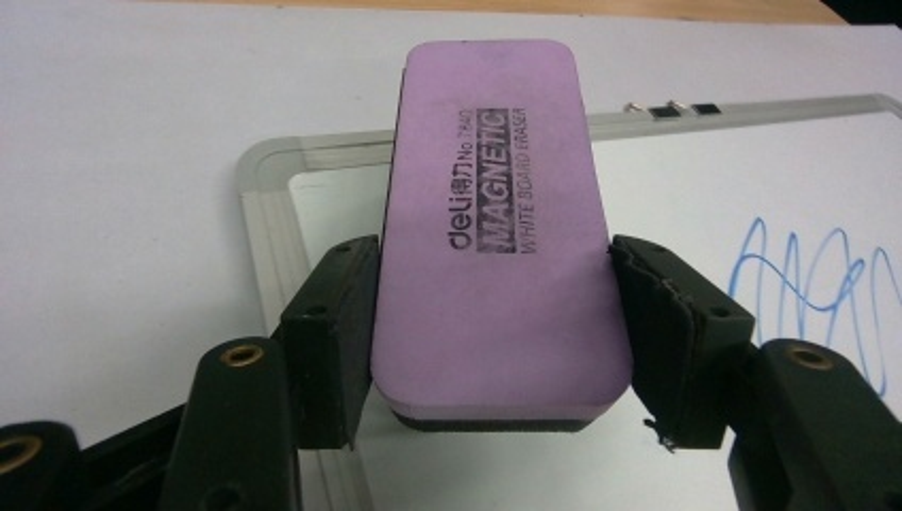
In reality, the purple whiteboard eraser is 4.5 cm wide.
In camera coordinates, the purple whiteboard eraser has a depth of 8.1 cm.
